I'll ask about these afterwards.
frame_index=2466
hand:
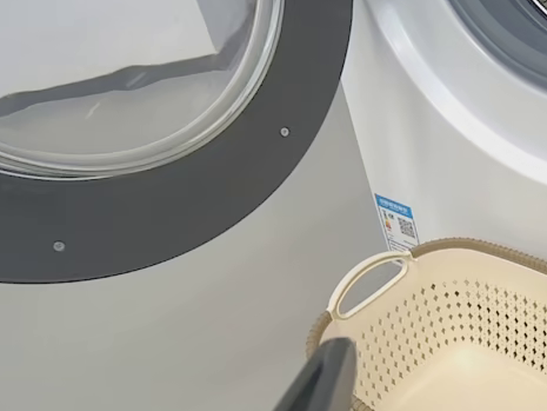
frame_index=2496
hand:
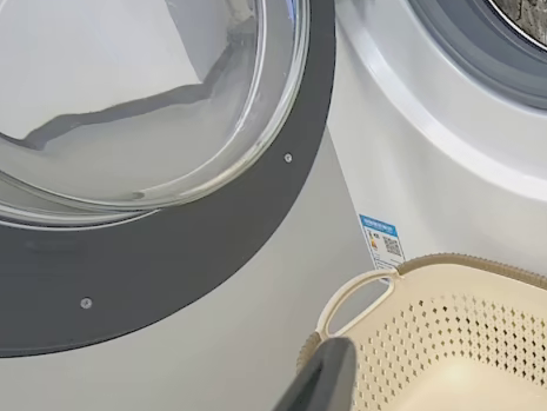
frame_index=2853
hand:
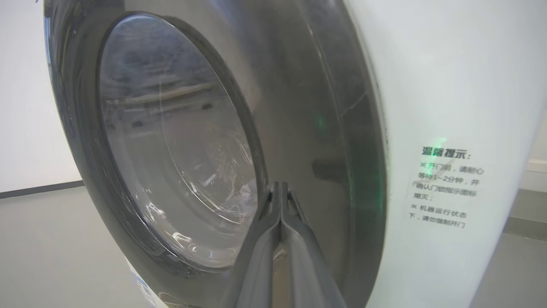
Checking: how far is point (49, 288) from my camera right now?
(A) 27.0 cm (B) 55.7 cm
(B) 55.7 cm
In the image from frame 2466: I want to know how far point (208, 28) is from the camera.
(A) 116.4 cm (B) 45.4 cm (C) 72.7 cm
(B) 45.4 cm
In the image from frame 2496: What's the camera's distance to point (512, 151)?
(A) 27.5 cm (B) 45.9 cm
(B) 45.9 cm
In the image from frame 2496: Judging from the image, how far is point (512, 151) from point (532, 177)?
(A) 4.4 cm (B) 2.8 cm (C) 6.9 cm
(B) 2.8 cm
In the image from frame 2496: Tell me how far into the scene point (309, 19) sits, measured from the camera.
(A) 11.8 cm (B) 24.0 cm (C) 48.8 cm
(C) 48.8 cm
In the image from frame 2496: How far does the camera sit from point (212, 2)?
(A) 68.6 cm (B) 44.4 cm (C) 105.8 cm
(B) 44.4 cm
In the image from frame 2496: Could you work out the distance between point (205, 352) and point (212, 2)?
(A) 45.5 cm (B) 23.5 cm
(A) 45.5 cm
